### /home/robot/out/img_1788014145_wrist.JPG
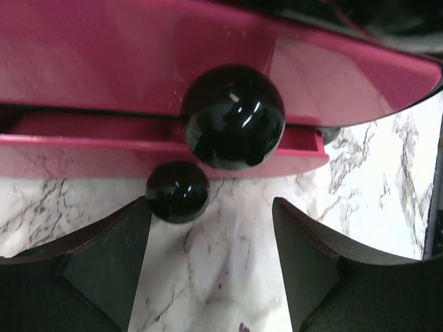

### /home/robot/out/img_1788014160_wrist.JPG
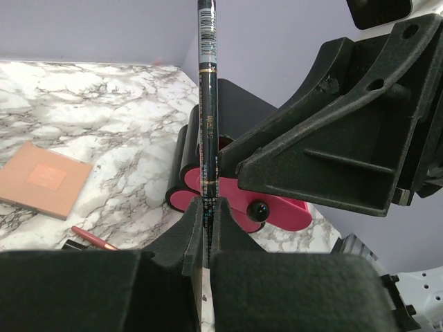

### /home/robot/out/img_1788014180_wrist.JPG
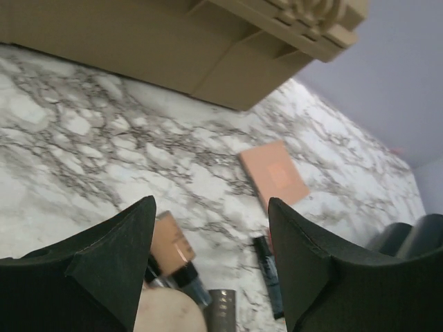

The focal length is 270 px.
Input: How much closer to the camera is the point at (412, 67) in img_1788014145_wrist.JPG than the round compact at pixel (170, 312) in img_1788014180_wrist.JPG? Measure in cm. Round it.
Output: 14 cm
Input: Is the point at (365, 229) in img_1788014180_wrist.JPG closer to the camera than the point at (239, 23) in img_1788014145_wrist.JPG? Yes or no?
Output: no
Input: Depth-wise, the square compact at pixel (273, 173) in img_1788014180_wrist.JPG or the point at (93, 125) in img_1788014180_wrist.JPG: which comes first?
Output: the point at (93, 125) in img_1788014180_wrist.JPG
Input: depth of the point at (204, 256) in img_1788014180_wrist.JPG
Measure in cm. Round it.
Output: approximately 30 cm
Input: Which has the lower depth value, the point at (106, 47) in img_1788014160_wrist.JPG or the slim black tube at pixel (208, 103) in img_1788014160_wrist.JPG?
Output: the slim black tube at pixel (208, 103) in img_1788014160_wrist.JPG
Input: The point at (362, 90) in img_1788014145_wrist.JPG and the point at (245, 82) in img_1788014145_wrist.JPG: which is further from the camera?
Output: the point at (362, 90) in img_1788014145_wrist.JPG
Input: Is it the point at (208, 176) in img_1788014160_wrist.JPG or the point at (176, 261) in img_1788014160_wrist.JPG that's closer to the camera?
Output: the point at (176, 261) in img_1788014160_wrist.JPG
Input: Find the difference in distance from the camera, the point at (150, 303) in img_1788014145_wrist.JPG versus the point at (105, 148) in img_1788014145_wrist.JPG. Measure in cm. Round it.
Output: approximately 4 cm
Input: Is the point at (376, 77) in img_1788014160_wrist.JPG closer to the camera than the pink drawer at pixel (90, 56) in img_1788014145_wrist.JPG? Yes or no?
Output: no
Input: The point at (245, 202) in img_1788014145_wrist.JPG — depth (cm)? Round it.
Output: approximately 18 cm
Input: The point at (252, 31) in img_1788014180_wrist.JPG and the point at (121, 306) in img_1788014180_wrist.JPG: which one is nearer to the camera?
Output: the point at (121, 306) in img_1788014180_wrist.JPG
